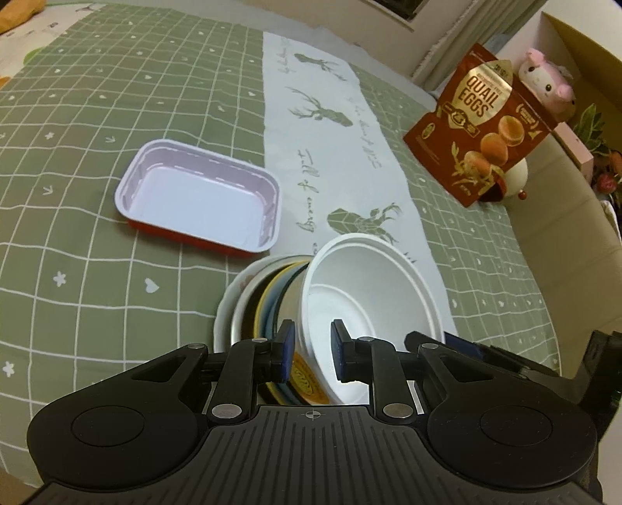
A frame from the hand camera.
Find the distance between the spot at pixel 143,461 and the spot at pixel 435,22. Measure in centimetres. Estimated: 245.2 centimetres.
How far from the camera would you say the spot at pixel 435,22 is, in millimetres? I'd say 1457 millimetres.
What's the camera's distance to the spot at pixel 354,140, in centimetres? That's 54.7 centimetres.
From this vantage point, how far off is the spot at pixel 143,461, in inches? Around 1.6 inches.
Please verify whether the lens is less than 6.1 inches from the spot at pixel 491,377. yes
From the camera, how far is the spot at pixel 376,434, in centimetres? Around 5.3 centimetres.
